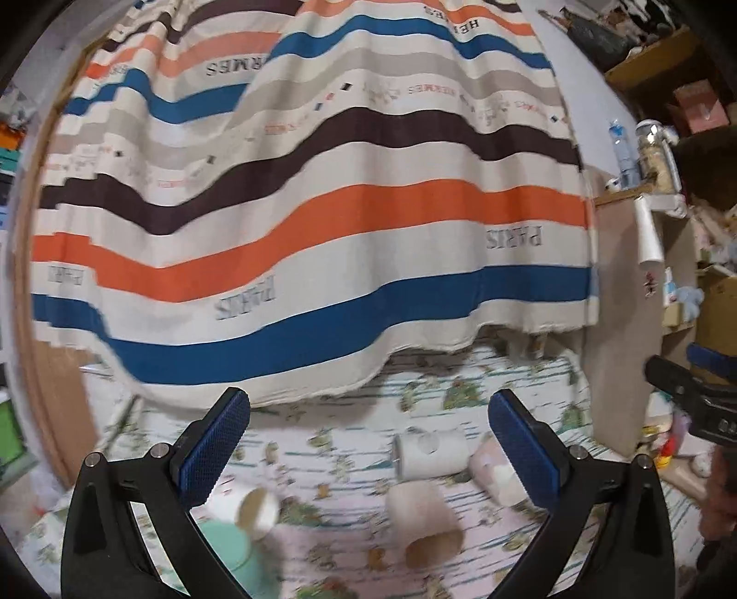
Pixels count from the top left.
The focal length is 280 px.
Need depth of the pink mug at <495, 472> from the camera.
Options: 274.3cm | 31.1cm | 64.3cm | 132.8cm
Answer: 31.1cm
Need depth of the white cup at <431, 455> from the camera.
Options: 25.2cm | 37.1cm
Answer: 37.1cm
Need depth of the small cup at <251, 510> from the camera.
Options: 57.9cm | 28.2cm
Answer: 28.2cm
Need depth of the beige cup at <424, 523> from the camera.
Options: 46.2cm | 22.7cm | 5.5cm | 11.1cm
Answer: 22.7cm
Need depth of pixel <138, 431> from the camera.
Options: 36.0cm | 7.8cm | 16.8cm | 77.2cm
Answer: 36.0cm
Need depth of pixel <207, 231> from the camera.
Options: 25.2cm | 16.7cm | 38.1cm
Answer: 38.1cm
